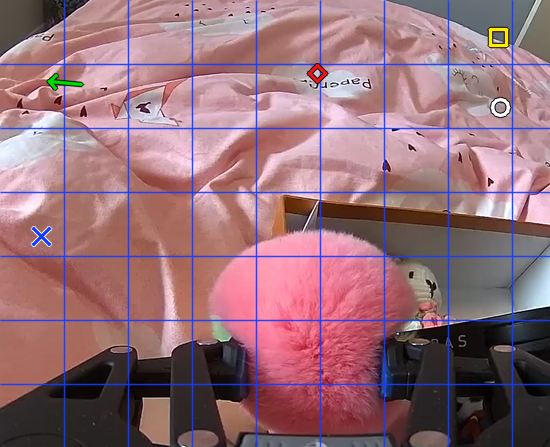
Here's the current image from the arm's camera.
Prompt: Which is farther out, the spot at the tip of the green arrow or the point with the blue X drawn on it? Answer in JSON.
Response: {"answer": "spot at the tip of the green arrow"}

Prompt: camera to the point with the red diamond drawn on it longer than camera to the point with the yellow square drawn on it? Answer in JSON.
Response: {"answer": false}

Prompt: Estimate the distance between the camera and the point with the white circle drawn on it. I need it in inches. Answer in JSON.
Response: {"answer_in": 29.0}

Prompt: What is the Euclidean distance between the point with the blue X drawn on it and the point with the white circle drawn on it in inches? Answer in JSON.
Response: {"answer_in": 33.8}

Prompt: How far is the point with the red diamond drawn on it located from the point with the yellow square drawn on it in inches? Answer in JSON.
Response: {"answer_in": 71.2}

